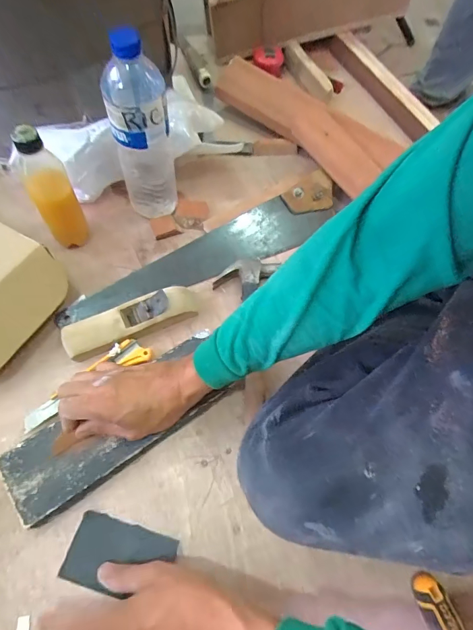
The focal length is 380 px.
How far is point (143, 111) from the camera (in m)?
0.48
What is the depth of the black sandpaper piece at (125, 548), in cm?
41.7
